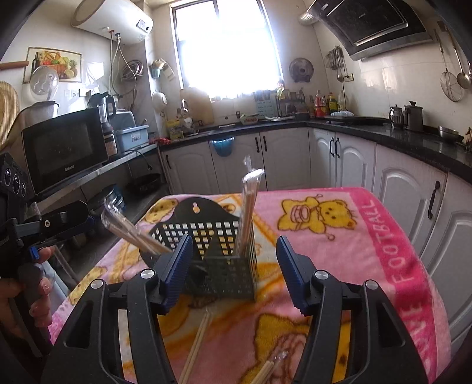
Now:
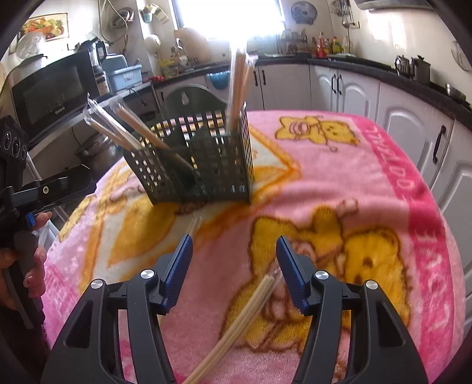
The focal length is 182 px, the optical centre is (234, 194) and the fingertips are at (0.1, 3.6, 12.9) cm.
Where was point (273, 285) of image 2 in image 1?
[273, 367]
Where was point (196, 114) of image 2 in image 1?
[207, 222]
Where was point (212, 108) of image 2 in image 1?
[222, 219]
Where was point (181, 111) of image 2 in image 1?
[192, 218]
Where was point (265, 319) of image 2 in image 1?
out of view
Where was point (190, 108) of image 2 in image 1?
[201, 217]
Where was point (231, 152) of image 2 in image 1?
[239, 268]
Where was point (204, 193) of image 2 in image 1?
[214, 292]
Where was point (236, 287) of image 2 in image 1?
[244, 369]
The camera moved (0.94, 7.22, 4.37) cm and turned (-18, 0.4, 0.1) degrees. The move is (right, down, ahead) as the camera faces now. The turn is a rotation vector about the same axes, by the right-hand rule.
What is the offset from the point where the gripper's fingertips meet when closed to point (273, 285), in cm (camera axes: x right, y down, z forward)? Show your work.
In image 1: (273, 367)
Lens distortion: too large to triangulate
Depth by eye: about 16.2 cm
Right of the camera: about 3.9 cm
Down from the camera: about 9.1 cm
From the fingertips = (right, down, depth) - fingertips = (3.9, 9.1, 16.2) - (0.1, 3.6, 12.9) = (3.8, 5.5, 3.3) cm
Would the fingertips close on that exact spot? no
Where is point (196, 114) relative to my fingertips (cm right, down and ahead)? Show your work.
In image 1: (207, 222)
Lens distortion: too large to triangulate
Depth by eye: about 24.7 cm
Right of the camera: about -5.6 cm
Down from the camera: about -11.8 cm
From the fingertips = (right, down, depth) - fingertips = (-5.6, -11.8, 24.7) - (0.1, 3.6, 12.9) = (-5.7, -15.4, 11.8) cm
Would the fingertips close on that exact spot? no
